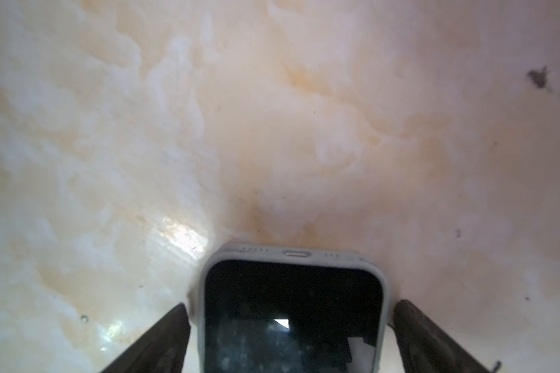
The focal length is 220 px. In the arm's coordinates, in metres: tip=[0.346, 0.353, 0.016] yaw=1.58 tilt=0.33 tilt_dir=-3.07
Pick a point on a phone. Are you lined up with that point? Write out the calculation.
Phone: pixel (292, 328)
Going straight down, the gripper lands at: (293, 316)
Error right in the image ≈ 0.000 m
Error up in the image ≈ -0.001 m
Image right, in the arm's axes = (cos(yaw), sin(yaw)) = (cos(1.58), sin(1.58)) = (-0.009, 1.000)
Image up, in the arm's axes = (-sin(yaw), cos(yaw)) = (-1.000, -0.009)
Move = error right · image right + error up · image up = 0.000 · (-0.009, 1.000) + (-0.001) · (-1.000, -0.009) = (0.001, 0.000) m
Goal = tip + move = (0.346, 0.353) + (0.001, 0.000) = (0.347, 0.353) m
Distance to move = √(0.001² + 0.000²) = 0.001 m
Lined up (within 0.02 m)? 0.001 < 0.02, so yes
